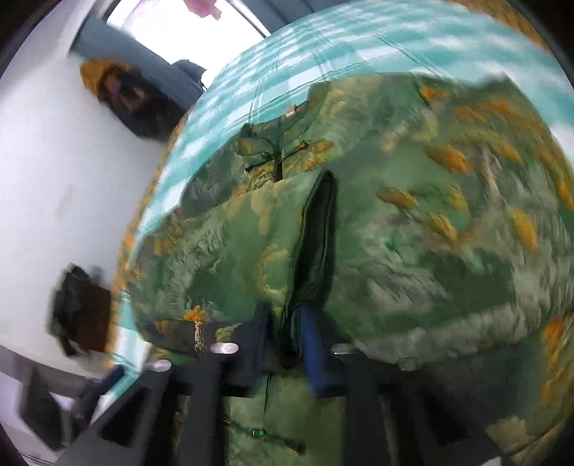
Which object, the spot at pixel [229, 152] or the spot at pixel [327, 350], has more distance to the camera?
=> the spot at pixel [229, 152]
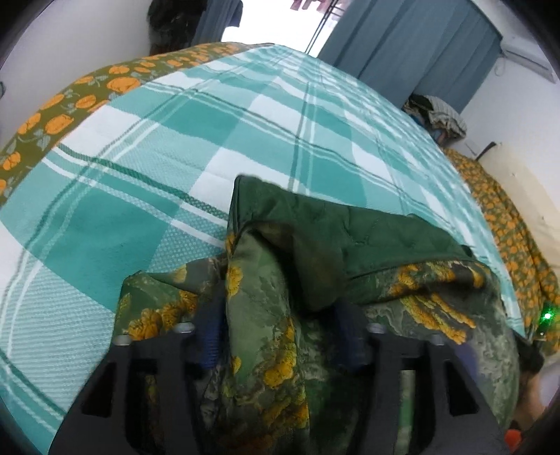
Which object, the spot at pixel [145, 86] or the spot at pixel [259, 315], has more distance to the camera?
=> the spot at pixel [145, 86]
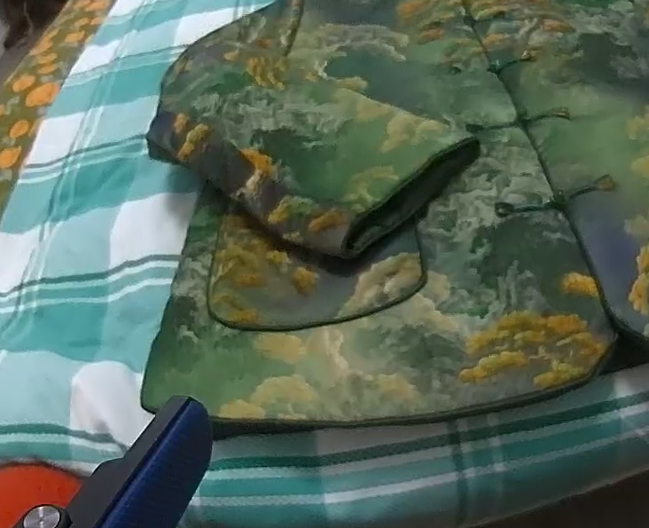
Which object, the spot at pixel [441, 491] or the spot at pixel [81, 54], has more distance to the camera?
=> the spot at pixel [81, 54]
